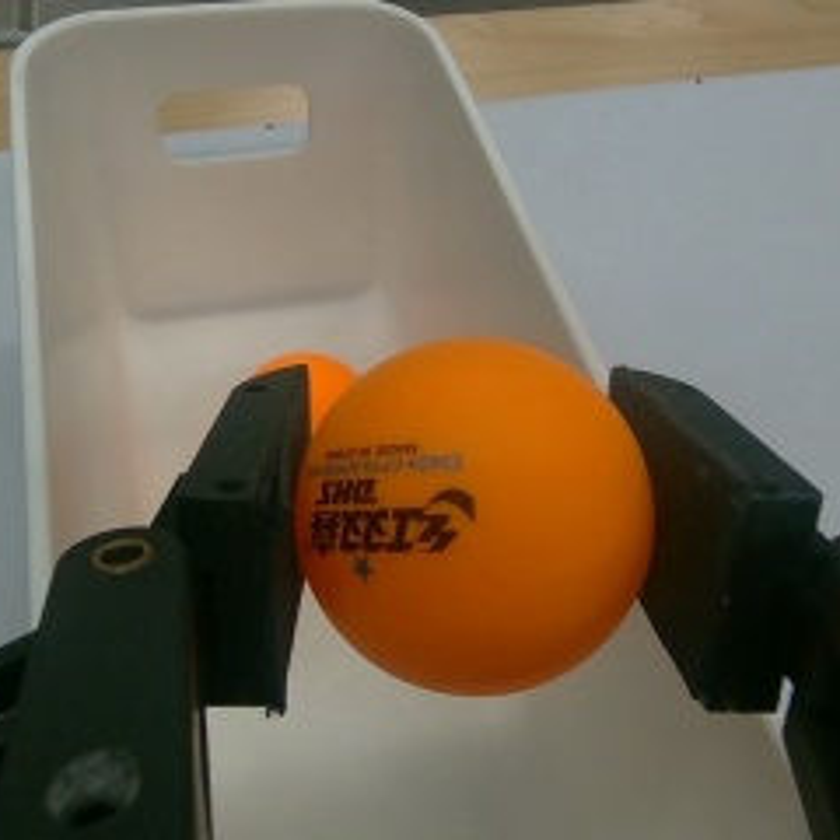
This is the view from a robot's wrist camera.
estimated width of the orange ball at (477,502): 41 mm
